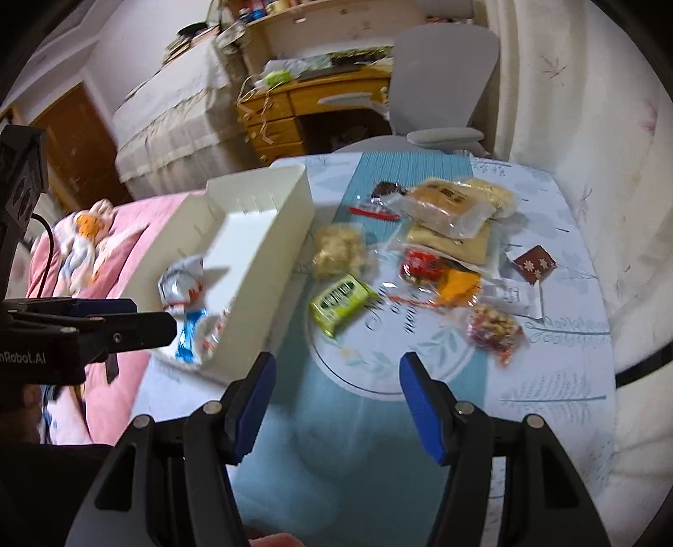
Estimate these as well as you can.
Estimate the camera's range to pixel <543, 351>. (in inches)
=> 8.3
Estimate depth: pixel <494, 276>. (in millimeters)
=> 240
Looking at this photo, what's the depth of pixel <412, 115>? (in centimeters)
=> 73.3
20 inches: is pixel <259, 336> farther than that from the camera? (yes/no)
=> no
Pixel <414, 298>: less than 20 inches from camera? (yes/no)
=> yes
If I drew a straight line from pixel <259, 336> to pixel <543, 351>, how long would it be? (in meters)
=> 0.321
